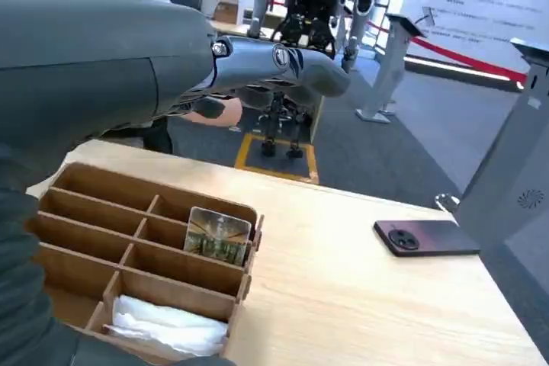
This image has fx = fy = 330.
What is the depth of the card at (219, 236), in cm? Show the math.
Physical span ~ 5.5 cm
Opposite edges: (187, 227), (250, 245)
Apparent span = sqrt((250 - 187)**2 + (245 - 227)**2) = 66 px
Depth = focal length * physical span / apparent span = 330 * 5.5 / 66 = 27.5 cm
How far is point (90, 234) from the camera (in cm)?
28.0
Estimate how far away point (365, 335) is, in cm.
36.4
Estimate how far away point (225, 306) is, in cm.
25.4
